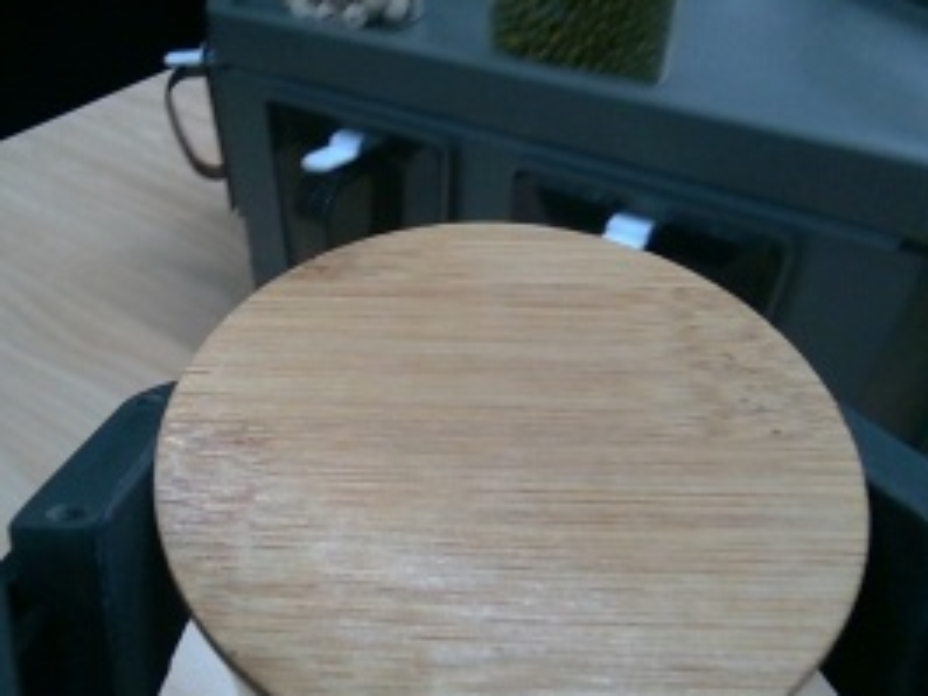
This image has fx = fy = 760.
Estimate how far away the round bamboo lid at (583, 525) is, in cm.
6.8
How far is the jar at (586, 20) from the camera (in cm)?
24.3
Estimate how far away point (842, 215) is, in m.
0.188
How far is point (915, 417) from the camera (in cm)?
22.0
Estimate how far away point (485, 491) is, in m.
0.069
